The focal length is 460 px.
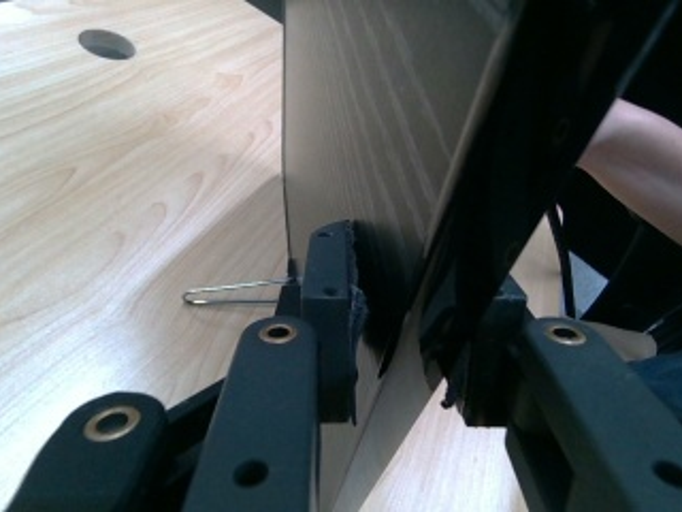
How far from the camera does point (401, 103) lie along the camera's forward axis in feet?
0.254

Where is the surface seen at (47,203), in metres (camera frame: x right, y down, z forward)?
(-0.194, -0.035, 0.306)

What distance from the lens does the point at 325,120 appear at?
0.639ft

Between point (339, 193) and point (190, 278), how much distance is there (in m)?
0.186

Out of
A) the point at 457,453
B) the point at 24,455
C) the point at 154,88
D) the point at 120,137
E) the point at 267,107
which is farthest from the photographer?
the point at 267,107

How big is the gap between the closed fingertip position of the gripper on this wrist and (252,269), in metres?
0.242

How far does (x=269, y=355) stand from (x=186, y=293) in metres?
0.252

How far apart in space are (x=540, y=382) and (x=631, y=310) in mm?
597

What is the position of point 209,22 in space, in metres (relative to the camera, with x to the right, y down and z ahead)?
(-0.154, -0.275, 0.543)

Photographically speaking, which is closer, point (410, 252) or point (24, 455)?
point (410, 252)

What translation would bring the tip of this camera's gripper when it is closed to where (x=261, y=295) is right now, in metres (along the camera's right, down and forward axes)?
(-0.067, 0.026, 0.218)

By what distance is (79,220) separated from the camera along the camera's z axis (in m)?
0.307

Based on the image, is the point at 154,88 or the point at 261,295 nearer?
the point at 261,295

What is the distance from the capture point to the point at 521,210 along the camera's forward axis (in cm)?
6.1

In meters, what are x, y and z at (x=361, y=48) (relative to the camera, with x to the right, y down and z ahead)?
(0.005, -0.050, 0.112)

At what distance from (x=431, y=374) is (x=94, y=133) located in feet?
1.199

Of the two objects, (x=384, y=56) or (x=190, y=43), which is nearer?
(x=384, y=56)

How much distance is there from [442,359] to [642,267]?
0.557 meters

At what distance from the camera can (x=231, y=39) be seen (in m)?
0.540

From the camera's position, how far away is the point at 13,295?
10.25 inches

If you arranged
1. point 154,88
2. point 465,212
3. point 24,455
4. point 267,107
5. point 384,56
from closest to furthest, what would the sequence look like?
point 465,212 < point 384,56 < point 24,455 < point 154,88 < point 267,107

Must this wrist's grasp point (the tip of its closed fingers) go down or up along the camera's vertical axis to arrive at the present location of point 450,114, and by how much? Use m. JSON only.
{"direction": "up", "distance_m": 0.020}

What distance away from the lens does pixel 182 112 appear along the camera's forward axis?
42.2cm

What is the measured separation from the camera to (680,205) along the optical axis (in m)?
0.368

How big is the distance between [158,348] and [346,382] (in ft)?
0.728

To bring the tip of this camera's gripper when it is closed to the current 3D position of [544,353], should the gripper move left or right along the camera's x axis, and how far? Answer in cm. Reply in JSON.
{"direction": "right", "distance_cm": 2.1}

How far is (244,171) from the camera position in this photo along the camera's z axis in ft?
1.329
